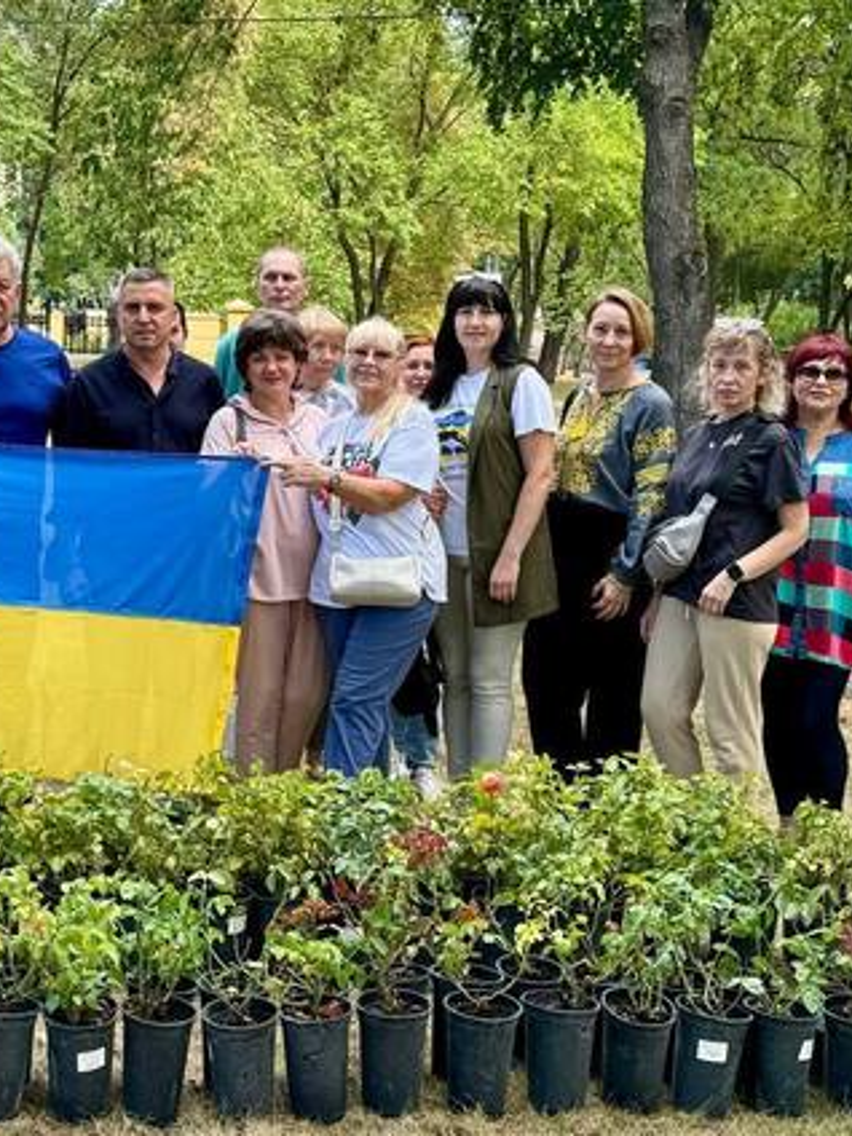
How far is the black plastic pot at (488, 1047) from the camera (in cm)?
396.7
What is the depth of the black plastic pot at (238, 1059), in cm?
386.3
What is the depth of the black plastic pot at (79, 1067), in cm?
379.1
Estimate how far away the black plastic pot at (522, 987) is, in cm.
424.2
